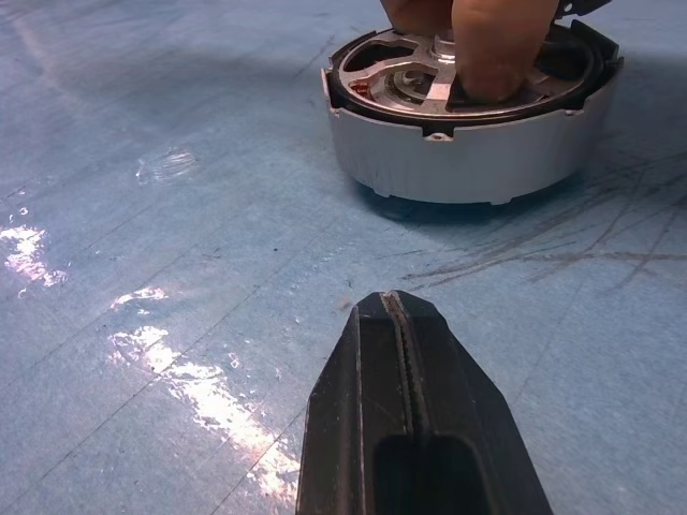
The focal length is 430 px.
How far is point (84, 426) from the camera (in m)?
0.121
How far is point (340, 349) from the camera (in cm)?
8.0
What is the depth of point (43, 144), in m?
0.255
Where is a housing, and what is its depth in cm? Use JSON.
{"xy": [473, 151], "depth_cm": 13.2}
